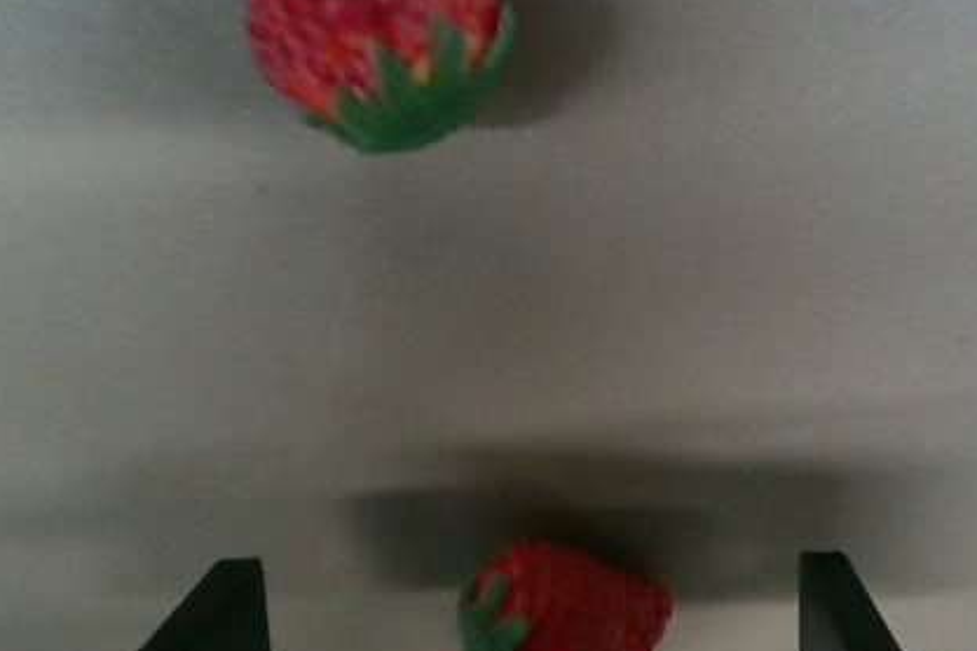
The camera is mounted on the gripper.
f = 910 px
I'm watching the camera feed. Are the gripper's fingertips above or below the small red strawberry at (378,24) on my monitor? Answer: In the shot, the gripper's fingertips are below the small red strawberry at (378,24).
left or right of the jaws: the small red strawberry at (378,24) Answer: The small red strawberry at (378,24)? left.
